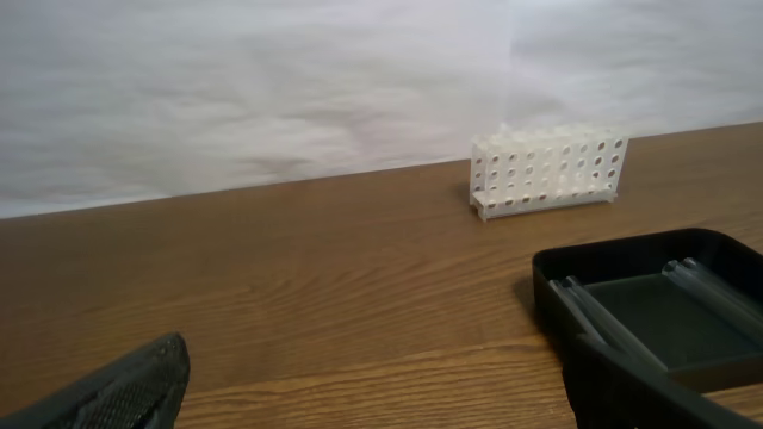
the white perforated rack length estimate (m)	0.19
